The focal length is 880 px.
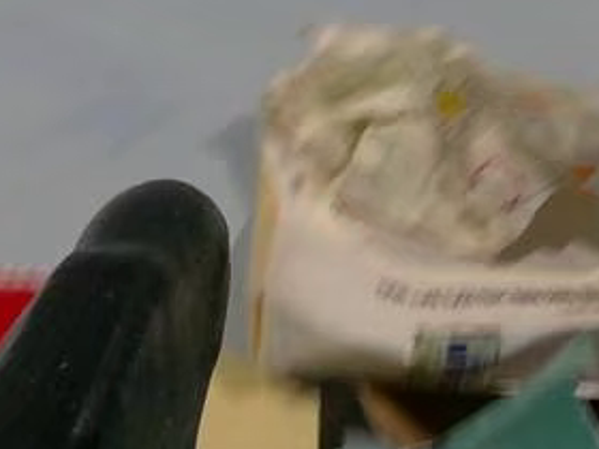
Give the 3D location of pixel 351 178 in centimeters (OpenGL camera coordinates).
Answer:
(1.7, 1.4, -26.6)

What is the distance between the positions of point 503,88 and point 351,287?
3.21 inches

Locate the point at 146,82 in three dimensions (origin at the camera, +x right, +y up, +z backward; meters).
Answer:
(-0.057, 0.054, -0.331)

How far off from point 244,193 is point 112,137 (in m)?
0.052

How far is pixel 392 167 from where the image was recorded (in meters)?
0.263

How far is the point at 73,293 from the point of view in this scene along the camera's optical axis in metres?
0.077

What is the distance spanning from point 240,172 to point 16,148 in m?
0.071

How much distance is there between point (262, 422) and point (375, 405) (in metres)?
0.029

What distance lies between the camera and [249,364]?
0.185 metres

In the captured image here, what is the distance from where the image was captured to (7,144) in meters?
0.282

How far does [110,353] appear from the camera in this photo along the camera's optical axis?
69 millimetres

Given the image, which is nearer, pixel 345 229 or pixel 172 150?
pixel 345 229

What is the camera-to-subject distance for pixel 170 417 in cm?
8.2

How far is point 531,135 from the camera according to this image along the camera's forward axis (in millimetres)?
249

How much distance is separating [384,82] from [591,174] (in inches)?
2.84

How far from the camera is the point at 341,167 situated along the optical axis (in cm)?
26.9

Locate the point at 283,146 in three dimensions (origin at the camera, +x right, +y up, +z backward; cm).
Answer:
(-0.5, 2.5, -27.4)

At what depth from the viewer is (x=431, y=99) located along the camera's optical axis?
256 millimetres
